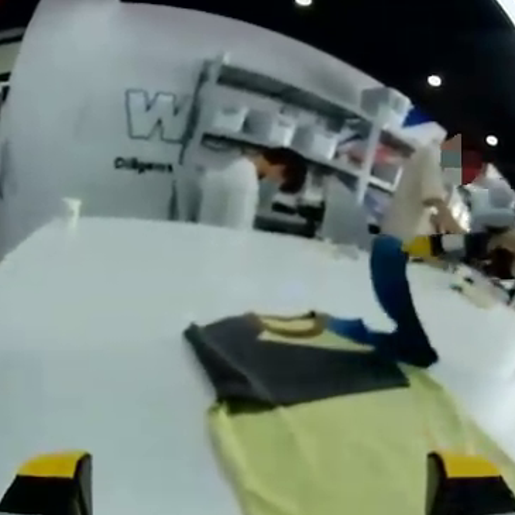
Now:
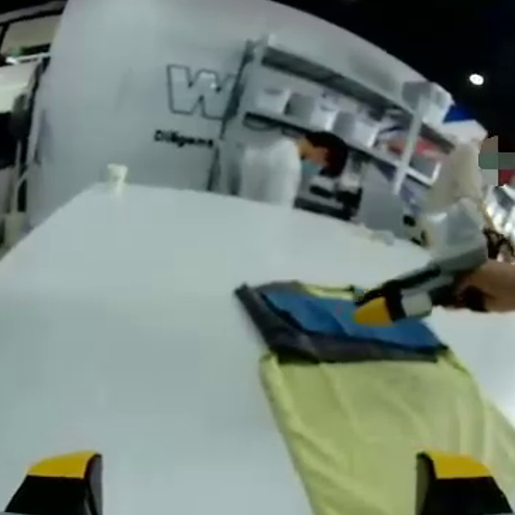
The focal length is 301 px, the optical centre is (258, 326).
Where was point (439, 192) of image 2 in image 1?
[402, 198]
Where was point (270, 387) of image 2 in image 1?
[219, 443]
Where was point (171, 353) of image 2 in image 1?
[115, 411]
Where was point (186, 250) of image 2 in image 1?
[137, 289]
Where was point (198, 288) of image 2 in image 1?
[145, 332]
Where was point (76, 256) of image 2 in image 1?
[25, 304]
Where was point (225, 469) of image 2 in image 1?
out of view
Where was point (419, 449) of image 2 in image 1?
[391, 490]
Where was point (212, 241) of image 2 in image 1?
[164, 276]
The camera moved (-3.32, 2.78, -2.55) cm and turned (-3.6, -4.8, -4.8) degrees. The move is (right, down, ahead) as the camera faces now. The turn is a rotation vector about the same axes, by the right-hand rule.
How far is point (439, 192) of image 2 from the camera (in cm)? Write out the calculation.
Match in image 1: (402, 198)
Lens distortion: too large to triangulate
Depth by eye ≈ 143.1 cm
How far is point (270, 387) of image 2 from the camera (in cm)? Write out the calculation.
Match in image 1: (219, 443)
Lens distortion: too large to triangulate
Depth by eye ≈ 30.0 cm
